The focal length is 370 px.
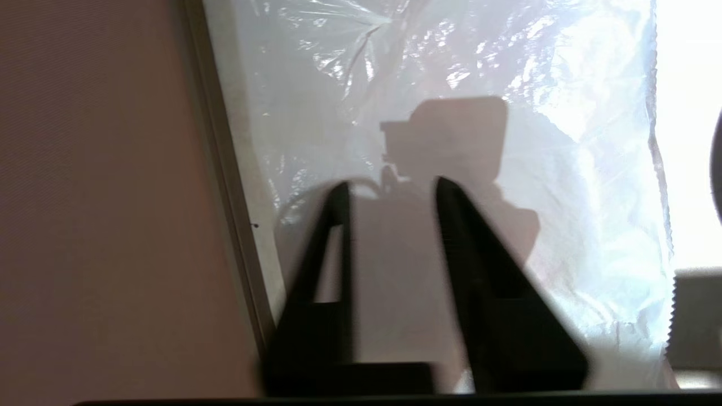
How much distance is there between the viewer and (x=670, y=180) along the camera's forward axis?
11.07 inches

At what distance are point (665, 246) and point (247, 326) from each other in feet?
1.367

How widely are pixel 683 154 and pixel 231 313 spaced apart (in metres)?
0.454

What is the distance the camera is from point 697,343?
286 mm

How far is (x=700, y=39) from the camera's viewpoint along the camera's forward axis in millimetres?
267

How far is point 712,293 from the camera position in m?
0.279

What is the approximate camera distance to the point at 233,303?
42.9cm

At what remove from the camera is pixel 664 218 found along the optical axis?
0.922ft

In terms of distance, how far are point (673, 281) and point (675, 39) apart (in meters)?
0.184

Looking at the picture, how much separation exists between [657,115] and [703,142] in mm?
37

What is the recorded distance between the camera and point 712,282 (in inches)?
10.97

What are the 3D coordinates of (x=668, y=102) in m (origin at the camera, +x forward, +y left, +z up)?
(0.278, -0.236, 0.081)

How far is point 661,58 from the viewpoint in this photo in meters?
0.276

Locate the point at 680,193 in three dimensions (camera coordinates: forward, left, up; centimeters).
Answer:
(28.0, -24.8, 1.1)

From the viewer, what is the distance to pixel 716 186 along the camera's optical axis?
0.896 ft

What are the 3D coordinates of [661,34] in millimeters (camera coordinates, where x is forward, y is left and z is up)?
(273, -227, 131)
